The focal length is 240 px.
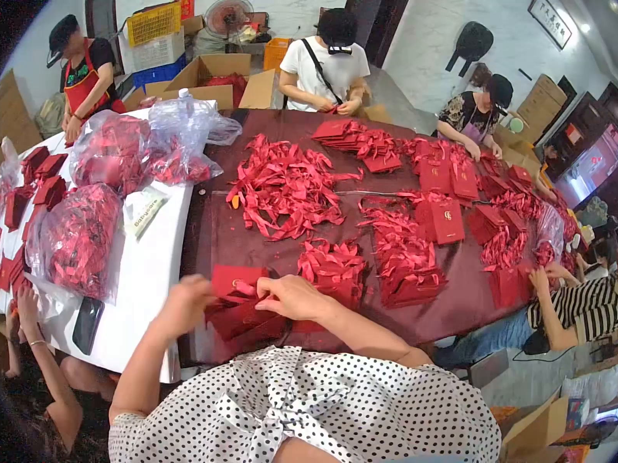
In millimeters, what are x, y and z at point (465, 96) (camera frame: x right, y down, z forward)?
(944, -838, 1040)

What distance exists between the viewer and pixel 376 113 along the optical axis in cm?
195.8

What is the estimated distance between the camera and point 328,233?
2.256 feet

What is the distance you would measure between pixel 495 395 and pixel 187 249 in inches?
85.10

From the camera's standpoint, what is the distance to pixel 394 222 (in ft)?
2.16

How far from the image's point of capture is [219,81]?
51.06 inches

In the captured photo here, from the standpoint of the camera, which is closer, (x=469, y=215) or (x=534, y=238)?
(x=469, y=215)

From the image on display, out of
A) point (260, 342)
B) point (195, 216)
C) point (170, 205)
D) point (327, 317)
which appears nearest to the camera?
point (327, 317)

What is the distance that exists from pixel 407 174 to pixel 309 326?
2.248 feet

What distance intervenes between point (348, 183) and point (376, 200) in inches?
4.48

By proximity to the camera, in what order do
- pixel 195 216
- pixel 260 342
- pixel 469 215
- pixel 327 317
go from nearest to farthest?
pixel 327 317, pixel 260 342, pixel 195 216, pixel 469 215

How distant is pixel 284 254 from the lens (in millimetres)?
647

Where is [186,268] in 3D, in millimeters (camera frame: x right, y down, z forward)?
(-329, 99, 565)

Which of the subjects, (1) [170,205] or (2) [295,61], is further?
(2) [295,61]

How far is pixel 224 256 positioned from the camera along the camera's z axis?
0.60 metres

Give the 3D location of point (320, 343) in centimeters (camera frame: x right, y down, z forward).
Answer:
(2.3, 27.3, 52.9)

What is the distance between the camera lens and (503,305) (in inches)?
24.89

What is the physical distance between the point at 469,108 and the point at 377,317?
1376 mm

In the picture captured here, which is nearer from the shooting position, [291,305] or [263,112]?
[291,305]

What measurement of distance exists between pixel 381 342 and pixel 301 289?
0.15 m

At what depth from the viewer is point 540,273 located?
0.55 metres

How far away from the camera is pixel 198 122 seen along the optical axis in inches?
23.34

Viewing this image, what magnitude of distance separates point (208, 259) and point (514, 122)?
13.360 feet
